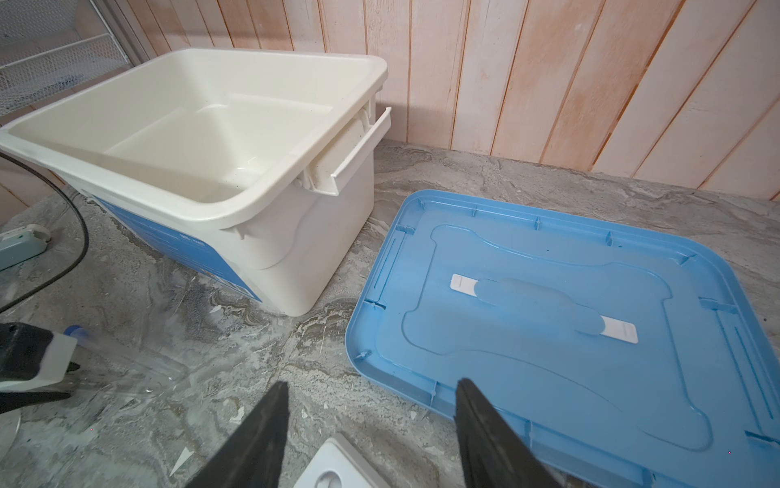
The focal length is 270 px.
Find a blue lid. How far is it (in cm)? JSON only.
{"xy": [597, 322], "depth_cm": 25.7}
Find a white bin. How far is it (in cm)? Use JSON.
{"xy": [220, 146], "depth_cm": 44.7}
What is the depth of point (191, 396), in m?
0.259
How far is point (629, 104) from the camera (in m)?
0.331
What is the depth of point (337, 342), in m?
0.277
